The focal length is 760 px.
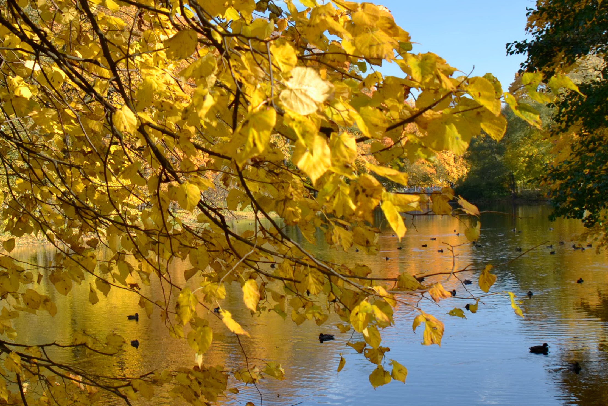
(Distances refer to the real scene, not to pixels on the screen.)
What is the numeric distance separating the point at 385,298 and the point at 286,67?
0.74 m

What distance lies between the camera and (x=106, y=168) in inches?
122

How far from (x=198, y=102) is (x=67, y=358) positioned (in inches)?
458

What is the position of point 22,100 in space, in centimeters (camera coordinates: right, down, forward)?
(-138, -50, 363)

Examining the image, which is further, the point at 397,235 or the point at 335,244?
the point at 335,244

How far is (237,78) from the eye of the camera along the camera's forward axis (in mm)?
1908

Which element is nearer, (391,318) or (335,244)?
(391,318)

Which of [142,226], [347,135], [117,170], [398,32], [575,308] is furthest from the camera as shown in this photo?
[575,308]

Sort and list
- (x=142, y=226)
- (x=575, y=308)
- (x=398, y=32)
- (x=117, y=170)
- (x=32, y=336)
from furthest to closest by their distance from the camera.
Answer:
(x=575, y=308), (x=32, y=336), (x=142, y=226), (x=117, y=170), (x=398, y=32)

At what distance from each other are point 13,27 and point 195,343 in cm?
130

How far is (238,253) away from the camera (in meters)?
2.94

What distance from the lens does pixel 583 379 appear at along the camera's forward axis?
11756 millimetres

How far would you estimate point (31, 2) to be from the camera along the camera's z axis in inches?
133

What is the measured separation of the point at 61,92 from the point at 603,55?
10222 mm

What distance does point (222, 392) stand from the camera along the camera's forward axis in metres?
3.14

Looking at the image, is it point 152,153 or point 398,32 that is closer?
point 398,32

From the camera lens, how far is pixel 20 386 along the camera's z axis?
305cm

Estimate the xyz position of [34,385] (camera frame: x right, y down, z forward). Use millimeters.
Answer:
(-3405, 2304, 9346)

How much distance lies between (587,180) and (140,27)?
8.71m

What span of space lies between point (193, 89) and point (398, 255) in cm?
2449

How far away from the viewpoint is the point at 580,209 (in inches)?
431

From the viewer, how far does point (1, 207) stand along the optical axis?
425cm

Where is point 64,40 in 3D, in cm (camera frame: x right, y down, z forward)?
(-124, -83, 384)
